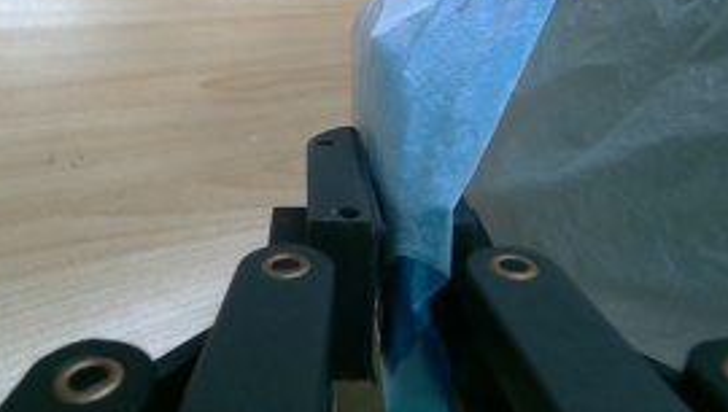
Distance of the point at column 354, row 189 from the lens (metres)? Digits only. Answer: 0.094
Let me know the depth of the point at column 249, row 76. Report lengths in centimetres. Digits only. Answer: 30.4
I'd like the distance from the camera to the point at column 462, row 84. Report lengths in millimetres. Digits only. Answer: 102
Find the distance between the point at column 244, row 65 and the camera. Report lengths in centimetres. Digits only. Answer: 30.7
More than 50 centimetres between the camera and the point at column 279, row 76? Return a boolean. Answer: False
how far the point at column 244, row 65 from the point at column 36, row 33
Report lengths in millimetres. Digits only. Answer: 99
